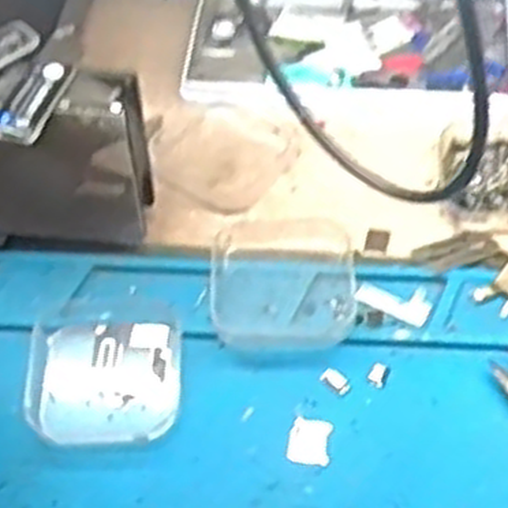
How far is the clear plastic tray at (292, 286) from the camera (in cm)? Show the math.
Endpoints: (208, 285), (357, 286)
Actual size ≈ 6.7 cm
Size in pixels = √((357 − 208)² + (286 − 285)²) = 149 px
Focal length ≈ 970 px
Distance = focal length × actual size ÷ size in pixels = 970 × 6.7 ÷ 149 = 43.6 cm
